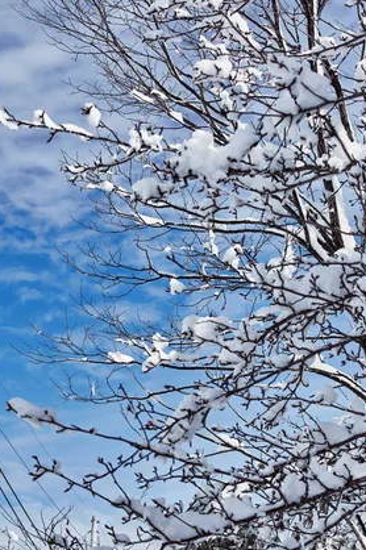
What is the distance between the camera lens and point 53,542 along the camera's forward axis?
327 centimetres

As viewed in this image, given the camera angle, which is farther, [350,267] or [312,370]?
[312,370]

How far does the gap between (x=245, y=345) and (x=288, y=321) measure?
0.20 meters

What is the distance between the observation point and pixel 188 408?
3172 mm

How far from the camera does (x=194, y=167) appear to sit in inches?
109

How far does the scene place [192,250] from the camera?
6612 mm

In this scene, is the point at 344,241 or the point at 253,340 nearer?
the point at 253,340

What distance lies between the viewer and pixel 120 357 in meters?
5.21

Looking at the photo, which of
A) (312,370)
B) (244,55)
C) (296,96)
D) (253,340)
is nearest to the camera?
(296,96)

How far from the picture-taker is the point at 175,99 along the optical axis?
6.64 metres

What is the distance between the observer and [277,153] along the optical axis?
2.91 m

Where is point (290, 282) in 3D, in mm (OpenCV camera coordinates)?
(426, 30, 3240)

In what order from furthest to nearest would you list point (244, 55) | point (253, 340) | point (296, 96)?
1. point (244, 55)
2. point (253, 340)
3. point (296, 96)

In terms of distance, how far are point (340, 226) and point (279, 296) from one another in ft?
11.0

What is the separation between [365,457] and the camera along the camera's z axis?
411 cm

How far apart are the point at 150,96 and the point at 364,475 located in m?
4.38

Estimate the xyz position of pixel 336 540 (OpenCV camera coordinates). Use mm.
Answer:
(1103, 1905, 5758)

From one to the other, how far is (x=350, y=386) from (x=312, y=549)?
137cm

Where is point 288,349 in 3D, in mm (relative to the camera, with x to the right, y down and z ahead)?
(517, 363, 3953)

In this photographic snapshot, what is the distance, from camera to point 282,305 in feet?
10.5

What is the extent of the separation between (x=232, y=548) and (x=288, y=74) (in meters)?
2.31

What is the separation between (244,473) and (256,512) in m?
0.88

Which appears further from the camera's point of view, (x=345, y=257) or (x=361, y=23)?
(x=361, y=23)
